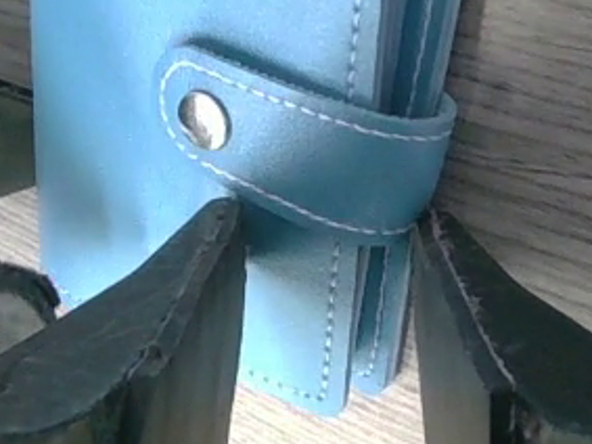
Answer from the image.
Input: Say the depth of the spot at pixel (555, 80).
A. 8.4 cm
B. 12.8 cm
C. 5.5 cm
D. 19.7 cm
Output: B.
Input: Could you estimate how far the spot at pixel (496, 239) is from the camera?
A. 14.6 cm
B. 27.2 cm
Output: A.
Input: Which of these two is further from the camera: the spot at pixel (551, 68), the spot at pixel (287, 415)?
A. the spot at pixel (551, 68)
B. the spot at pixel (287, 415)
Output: B.
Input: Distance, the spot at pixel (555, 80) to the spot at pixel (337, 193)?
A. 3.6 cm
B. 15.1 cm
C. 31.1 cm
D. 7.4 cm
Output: A.
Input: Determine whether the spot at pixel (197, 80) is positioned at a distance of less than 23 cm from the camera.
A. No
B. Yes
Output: B.
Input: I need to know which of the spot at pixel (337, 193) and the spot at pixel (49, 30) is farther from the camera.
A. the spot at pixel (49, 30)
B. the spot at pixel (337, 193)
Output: A.
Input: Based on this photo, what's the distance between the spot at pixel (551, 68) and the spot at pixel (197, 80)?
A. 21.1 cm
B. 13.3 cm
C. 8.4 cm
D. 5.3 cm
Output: D.
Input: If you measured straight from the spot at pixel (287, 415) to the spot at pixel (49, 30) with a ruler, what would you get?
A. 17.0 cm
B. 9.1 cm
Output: B.
